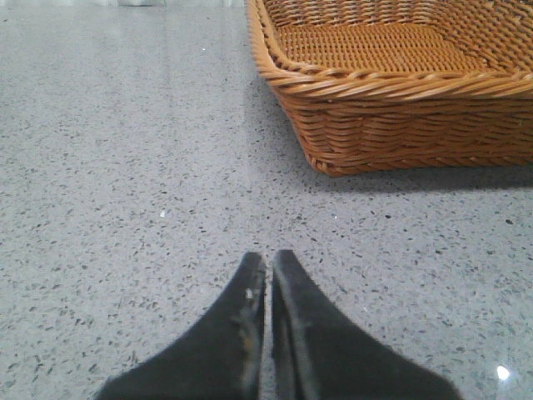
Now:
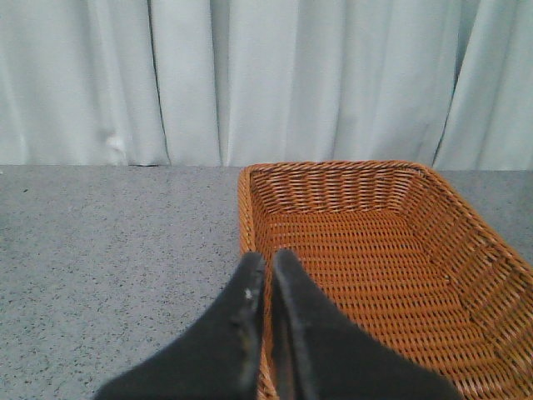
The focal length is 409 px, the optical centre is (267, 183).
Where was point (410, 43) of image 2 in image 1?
out of view
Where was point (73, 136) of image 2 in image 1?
out of view
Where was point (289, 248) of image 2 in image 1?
[301, 52]
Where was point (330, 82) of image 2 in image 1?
out of view
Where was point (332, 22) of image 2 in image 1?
out of view
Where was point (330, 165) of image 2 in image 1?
out of view
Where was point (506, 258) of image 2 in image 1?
out of view
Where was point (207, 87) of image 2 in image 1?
out of view
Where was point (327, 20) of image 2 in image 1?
out of view
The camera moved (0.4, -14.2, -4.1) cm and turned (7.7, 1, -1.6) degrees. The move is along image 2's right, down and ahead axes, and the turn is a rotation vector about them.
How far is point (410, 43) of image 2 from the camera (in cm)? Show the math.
In image 1: out of view, so can't triangulate
Depth by eye ≈ 55.5 cm
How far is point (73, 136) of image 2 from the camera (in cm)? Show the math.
In image 1: out of view, so can't triangulate
Depth by eye ≈ 61.5 cm
